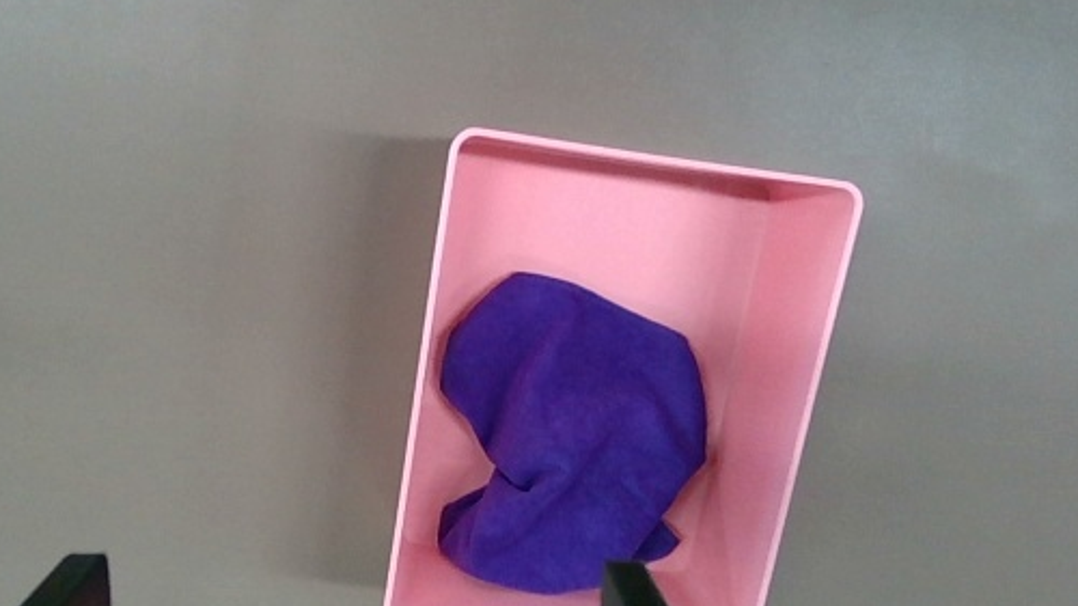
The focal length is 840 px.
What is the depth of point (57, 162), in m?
0.56
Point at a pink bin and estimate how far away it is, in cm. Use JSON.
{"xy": [731, 257], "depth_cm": 58.4}
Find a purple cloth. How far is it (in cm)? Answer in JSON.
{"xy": [574, 389], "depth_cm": 57.4}
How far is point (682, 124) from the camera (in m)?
0.57
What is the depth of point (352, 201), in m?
0.57
